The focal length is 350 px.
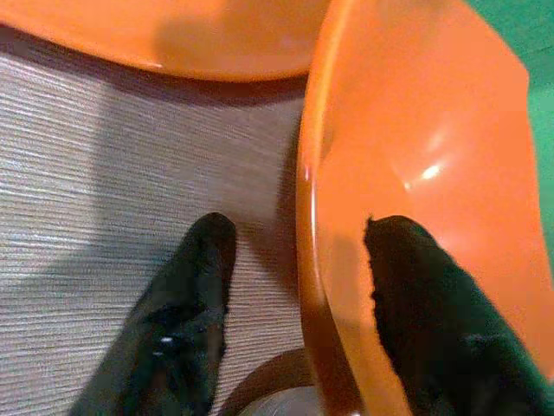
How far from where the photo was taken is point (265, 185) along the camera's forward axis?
4.99 inches

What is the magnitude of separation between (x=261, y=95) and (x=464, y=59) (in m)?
0.091

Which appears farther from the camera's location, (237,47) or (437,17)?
(437,17)

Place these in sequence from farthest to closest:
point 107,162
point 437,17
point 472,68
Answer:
1. point 472,68
2. point 437,17
3. point 107,162

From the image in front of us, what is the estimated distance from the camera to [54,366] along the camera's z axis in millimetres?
83

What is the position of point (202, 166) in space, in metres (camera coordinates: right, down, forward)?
(-0.024, -0.012, 0.111)

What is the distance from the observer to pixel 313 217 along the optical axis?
0.246 ft

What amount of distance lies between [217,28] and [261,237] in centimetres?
6.9

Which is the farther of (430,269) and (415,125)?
(415,125)

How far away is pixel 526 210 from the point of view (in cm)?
17.6

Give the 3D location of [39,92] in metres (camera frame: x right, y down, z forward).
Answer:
(-0.058, -0.027, 0.084)

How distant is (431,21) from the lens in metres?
0.125

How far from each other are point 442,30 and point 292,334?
128 millimetres

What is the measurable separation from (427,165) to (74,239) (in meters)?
0.152

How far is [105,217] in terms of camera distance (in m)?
0.092

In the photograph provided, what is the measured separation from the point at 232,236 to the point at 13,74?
0.066 m

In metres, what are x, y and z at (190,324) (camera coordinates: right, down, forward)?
(-0.016, 0.022, 0.064)

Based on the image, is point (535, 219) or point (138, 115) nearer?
point (138, 115)

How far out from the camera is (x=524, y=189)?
0.176 m

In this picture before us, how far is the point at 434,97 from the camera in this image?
0.509 ft

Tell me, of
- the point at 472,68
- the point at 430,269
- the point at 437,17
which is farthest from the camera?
the point at 472,68

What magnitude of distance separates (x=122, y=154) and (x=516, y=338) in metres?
0.098

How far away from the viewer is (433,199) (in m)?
0.174
